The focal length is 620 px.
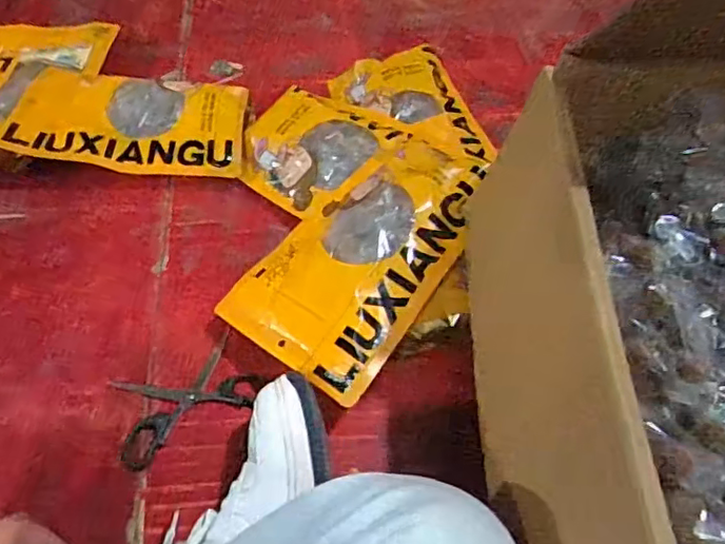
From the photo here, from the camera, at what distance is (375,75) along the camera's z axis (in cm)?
73.7

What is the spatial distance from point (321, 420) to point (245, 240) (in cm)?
23.6

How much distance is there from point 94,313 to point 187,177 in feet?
0.625

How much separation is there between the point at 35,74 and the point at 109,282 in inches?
12.04

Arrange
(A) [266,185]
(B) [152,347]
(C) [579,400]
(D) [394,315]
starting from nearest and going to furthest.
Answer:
(C) [579,400] < (D) [394,315] < (B) [152,347] < (A) [266,185]

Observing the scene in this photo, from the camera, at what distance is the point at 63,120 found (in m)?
0.711

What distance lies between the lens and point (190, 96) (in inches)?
28.53

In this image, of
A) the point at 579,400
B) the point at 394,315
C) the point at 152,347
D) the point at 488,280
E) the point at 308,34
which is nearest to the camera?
the point at 579,400

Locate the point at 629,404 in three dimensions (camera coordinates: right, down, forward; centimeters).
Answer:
(13.2, 6.6, 31.0)

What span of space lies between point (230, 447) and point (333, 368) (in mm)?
125

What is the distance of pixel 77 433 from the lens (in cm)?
57.1

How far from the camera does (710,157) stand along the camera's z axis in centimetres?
41.5

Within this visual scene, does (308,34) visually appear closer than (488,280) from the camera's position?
No

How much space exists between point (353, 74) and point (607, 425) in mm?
551

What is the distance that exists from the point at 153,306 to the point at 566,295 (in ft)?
1.404

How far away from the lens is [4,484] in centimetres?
54.6

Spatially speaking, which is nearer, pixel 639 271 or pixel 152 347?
pixel 639 271

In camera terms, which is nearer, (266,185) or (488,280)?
(488,280)

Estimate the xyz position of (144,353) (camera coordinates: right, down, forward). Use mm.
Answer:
(-213, 80, 611)

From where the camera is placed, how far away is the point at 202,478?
545 millimetres

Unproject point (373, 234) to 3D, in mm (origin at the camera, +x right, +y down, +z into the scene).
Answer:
(10, -34, 573)

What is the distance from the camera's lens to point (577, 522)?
1.083 feet

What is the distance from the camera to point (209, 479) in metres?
0.544
